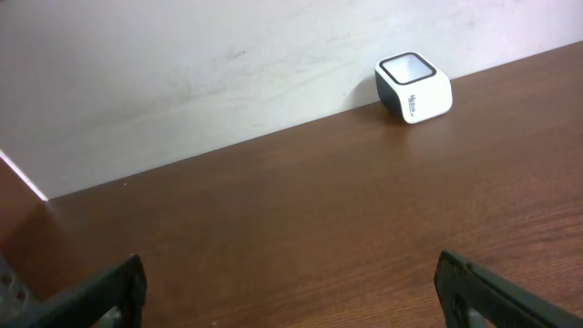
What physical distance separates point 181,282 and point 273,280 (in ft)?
0.38

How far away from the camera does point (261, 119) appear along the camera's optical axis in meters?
0.63

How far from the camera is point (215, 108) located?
0.61 m

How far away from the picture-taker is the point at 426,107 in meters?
0.49

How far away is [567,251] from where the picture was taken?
0.823 ft

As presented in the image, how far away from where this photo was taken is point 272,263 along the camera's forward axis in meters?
0.33

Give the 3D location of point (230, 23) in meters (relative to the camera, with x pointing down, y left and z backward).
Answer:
(-0.257, 0.112, -0.535)

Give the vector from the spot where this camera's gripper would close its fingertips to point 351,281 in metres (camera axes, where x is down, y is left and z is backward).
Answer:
(0.079, -0.057, -0.190)

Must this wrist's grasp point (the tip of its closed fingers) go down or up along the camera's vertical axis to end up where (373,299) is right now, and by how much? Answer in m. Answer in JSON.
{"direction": "down", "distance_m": 0.086}

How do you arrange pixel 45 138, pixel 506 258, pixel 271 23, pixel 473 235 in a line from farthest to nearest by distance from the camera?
pixel 45 138, pixel 271 23, pixel 473 235, pixel 506 258

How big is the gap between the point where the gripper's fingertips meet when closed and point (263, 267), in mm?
249

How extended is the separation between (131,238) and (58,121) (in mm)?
335

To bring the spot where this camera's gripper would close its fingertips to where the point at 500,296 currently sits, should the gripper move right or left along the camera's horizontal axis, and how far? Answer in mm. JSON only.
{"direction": "right", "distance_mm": 49}

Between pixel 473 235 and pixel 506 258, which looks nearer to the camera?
pixel 506 258

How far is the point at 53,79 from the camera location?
0.55 meters

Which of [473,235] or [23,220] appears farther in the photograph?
[23,220]

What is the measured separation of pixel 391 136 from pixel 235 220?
28.8 centimetres

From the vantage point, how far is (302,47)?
0.57m

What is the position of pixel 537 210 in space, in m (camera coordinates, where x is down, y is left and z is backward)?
(0.046, -0.246, -0.293)

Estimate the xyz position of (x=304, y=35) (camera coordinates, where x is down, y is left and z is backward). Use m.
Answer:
(-0.243, -0.023, -0.556)

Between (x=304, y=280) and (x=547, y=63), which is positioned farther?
(x=547, y=63)

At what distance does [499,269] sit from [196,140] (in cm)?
56.5

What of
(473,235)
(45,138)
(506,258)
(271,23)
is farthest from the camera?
(45,138)

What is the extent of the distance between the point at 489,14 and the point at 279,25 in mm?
406

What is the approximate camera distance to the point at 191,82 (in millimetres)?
579

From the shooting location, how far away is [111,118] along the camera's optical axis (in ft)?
1.97

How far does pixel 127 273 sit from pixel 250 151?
1.686ft
